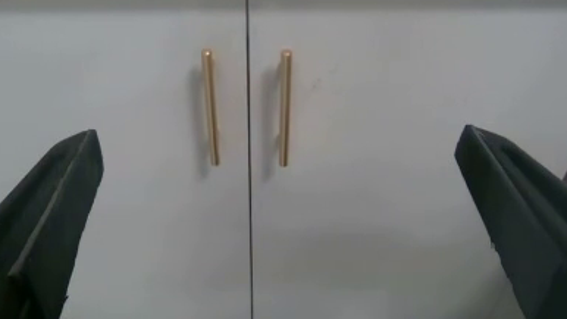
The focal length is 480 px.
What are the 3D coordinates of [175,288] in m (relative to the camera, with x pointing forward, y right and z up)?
(0.797, -0.181, -0.216)

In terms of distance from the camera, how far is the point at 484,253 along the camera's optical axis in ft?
2.480

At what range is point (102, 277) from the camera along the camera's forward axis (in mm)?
766

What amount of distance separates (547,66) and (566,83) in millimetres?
37

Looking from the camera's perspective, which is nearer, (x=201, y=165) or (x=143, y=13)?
(x=143, y=13)

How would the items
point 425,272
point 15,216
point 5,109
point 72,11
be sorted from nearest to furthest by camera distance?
1. point 15,216
2. point 72,11
3. point 5,109
4. point 425,272

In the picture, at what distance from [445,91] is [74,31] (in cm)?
40.9

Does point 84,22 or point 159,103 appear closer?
point 84,22

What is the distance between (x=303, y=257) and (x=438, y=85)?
33.7 cm

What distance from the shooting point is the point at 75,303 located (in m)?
0.805

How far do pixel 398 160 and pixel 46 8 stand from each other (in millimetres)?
441

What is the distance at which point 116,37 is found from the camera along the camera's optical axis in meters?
0.495

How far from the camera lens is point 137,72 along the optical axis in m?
0.525

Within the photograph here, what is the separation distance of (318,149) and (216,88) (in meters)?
0.150

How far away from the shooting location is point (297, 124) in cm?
58.3

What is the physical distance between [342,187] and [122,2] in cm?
35.7

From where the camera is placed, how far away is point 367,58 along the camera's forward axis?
0.528m

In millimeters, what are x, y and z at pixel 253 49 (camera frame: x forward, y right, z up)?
(513, -33, 116)

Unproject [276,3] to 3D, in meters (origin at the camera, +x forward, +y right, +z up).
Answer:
(0.482, -0.008, 0.153)

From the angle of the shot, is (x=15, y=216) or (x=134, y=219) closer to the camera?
(x=15, y=216)

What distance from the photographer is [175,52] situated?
1.675ft

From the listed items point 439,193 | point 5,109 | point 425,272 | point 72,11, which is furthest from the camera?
point 425,272

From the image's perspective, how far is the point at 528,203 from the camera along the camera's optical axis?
0.335 ft
